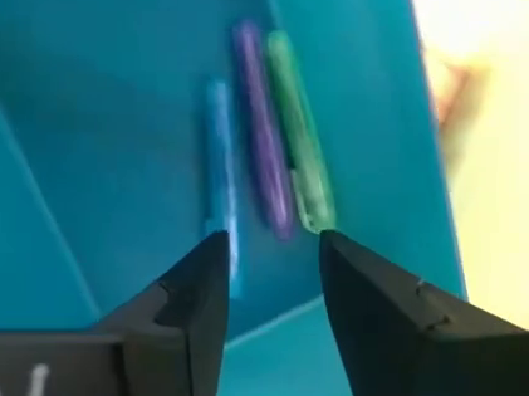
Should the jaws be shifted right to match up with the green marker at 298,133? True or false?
true
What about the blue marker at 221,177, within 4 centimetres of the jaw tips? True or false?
false
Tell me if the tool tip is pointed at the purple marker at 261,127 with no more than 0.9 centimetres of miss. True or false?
false
